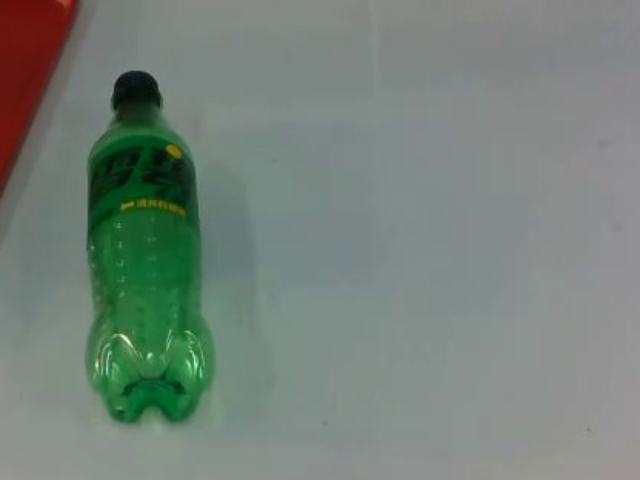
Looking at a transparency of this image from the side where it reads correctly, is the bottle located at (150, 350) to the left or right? left
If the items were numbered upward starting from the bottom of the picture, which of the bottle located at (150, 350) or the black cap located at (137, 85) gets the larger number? the black cap
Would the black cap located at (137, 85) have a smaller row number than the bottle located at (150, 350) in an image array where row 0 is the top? yes
